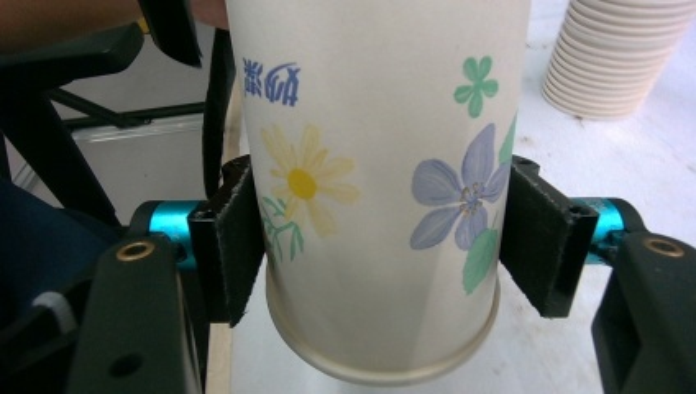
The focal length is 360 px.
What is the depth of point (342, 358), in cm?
8.8
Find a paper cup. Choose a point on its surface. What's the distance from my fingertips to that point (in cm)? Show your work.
Where the fingertips would meet: at (375, 217), depth ≈ 11.2 cm
Paper cup: at (380, 79), depth ≈ 6.1 cm
Ahead = object depth - fingertip depth = 6.1 - 11.2 = -5.1 cm
Right of the fingertips ≈ -0.3 cm
Down from the fingertips ≈ -2.6 cm
Total distance = √(ahead² + right² + down²) = √((-5.1)² + (-0.3)² + (-2.6)²) = 5.7 cm
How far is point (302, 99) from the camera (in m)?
0.07
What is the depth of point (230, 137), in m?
0.29
